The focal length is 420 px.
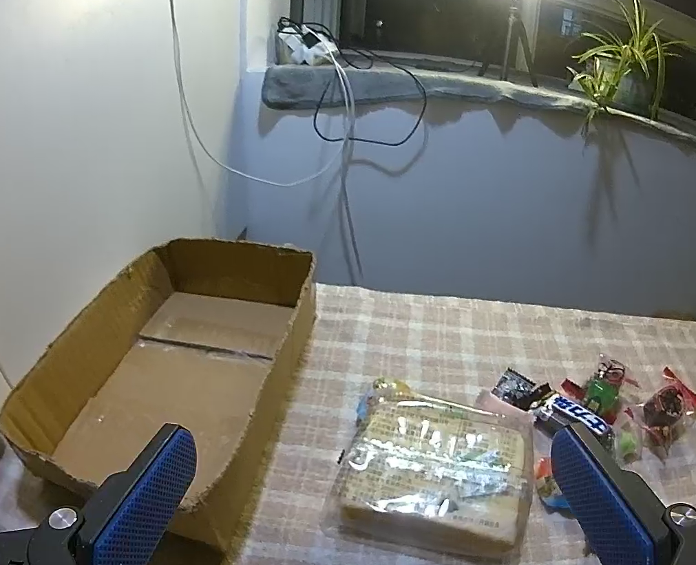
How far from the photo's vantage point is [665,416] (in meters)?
0.27

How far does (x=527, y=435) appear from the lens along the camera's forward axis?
0.24 m

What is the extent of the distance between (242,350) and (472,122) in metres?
0.57

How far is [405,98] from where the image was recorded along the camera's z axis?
67.0 cm

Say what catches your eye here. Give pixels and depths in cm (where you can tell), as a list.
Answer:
- flat clear-wrapped packet (438, 477)
- empty cardboard box (163, 356): 31.6 cm

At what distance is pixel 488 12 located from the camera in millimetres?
1145

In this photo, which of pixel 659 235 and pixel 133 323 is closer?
pixel 133 323

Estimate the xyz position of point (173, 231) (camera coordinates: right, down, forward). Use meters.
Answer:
(-0.230, -0.069, 0.525)

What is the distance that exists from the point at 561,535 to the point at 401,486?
10.8 centimetres

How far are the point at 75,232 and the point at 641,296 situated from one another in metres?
1.03

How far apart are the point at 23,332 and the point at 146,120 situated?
0.895ft

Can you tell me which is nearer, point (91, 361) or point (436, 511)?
point (436, 511)

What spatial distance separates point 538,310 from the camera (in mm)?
399

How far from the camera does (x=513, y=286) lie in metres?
0.83

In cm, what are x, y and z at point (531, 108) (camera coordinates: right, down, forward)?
(31.5, -31.1, 65.1)

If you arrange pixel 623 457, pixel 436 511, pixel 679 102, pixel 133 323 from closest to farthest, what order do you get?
pixel 436 511, pixel 623 457, pixel 133 323, pixel 679 102

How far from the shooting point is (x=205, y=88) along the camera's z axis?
54.8cm

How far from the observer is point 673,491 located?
20.9cm
